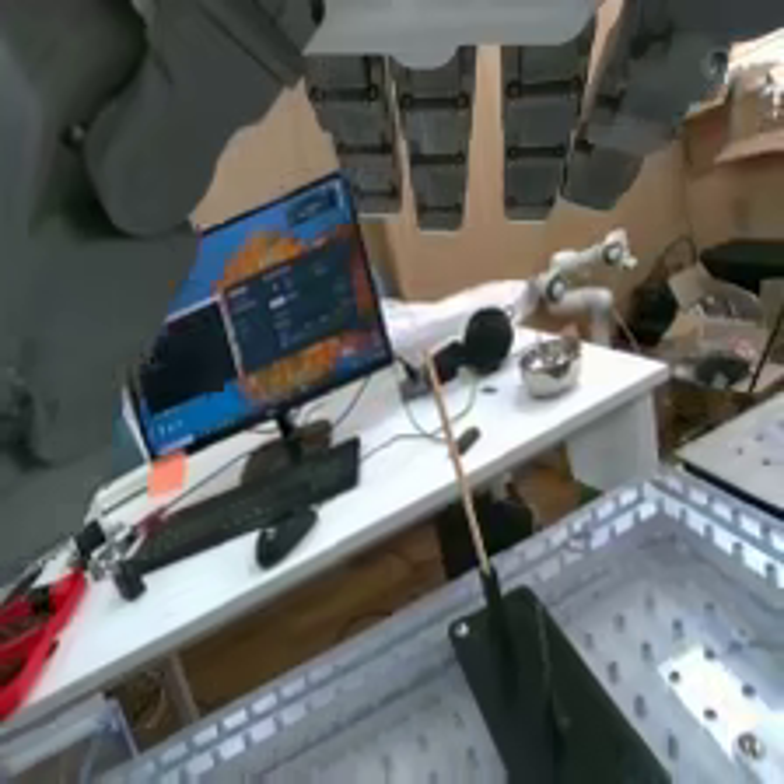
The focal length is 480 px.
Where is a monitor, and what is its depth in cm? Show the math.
Location: (274, 313)
Edges: (142, 369), (369, 267)
Size in pixels = sqrt((369 - 142)^2 + (369 - 267)^2) = 249 px
True size ≈ 50.5 cm
Distance = focal length * true size / size in pixels = 480 * 50.5 / 249 = 97.3 cm
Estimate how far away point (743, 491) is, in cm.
38.4
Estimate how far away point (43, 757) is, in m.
0.341
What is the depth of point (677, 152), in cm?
296.6
